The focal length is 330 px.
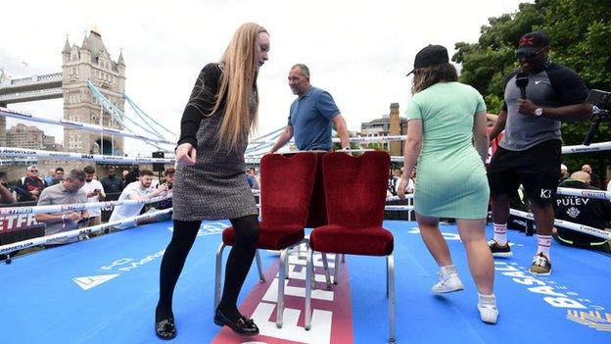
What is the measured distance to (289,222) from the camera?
2059 millimetres

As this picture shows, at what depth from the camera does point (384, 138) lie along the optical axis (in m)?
4.64

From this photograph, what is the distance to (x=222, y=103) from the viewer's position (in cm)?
156

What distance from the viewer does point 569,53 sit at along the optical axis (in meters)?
10.5

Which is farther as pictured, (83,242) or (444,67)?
(83,242)

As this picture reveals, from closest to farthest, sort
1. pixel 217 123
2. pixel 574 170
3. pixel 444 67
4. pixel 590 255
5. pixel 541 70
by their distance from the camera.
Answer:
1. pixel 217 123
2. pixel 444 67
3. pixel 541 70
4. pixel 590 255
5. pixel 574 170

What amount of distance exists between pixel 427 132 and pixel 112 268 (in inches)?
93.3

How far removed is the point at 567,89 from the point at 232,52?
2.11m

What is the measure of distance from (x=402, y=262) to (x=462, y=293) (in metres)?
0.69

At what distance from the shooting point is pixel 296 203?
6.78 feet

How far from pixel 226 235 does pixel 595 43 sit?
1120 cm

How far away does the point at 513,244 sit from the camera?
317 centimetres

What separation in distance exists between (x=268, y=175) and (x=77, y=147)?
70.9m

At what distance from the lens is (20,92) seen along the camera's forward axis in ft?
205

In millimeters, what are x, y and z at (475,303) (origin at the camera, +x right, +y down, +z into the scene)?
(942, 727, 1847)

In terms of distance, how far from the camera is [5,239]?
3.08m

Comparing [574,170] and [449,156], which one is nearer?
[449,156]

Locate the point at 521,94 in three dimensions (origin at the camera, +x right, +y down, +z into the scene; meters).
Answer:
(1.46, -0.52, 2.25)

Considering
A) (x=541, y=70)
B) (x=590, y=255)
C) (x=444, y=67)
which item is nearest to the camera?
(x=444, y=67)

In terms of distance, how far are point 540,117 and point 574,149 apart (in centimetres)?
96

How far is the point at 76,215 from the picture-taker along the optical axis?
11.6 feet

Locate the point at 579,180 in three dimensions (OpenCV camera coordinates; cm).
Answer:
(267, 9, 325)

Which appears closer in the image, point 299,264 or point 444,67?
point 444,67
